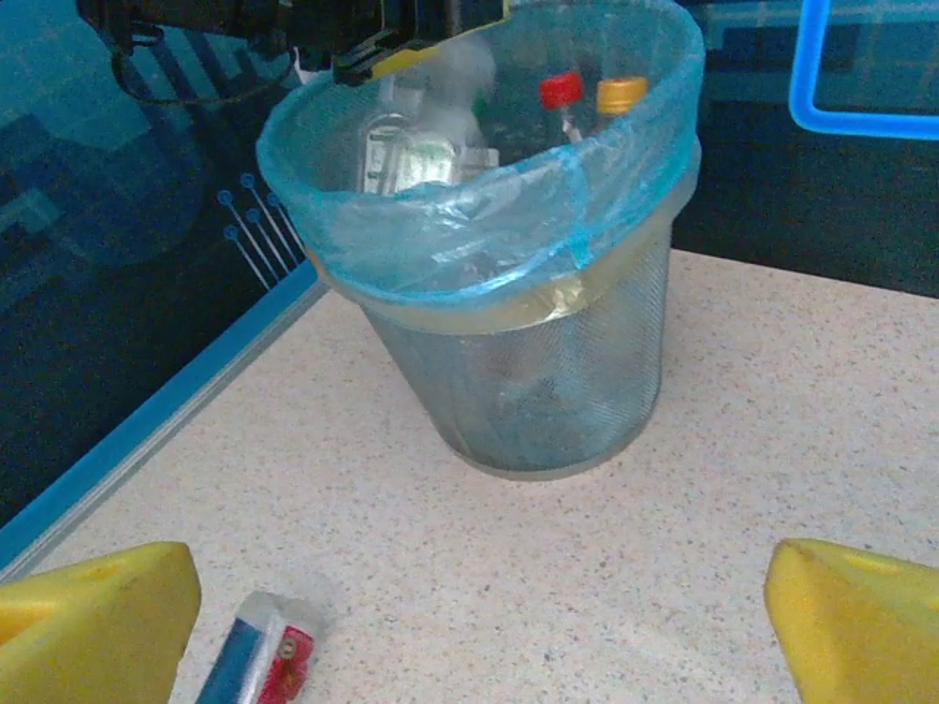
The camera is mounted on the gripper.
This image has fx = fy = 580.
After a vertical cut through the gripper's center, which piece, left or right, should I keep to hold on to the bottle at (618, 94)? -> Right.
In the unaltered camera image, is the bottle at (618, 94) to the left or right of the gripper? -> Right.
